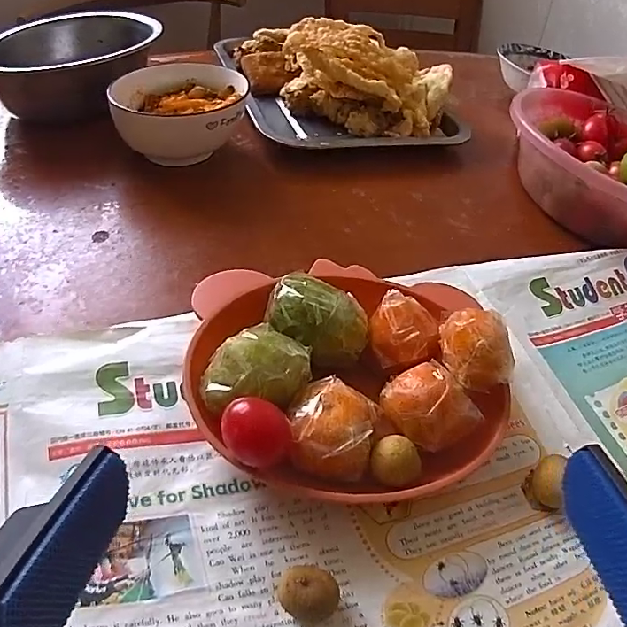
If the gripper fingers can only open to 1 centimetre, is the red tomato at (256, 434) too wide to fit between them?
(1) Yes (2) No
1
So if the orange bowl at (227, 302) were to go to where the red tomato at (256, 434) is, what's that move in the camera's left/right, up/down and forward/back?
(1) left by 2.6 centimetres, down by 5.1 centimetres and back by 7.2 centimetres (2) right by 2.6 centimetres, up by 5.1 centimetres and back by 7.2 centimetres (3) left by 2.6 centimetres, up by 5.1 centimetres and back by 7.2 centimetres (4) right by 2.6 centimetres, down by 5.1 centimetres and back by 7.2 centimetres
4
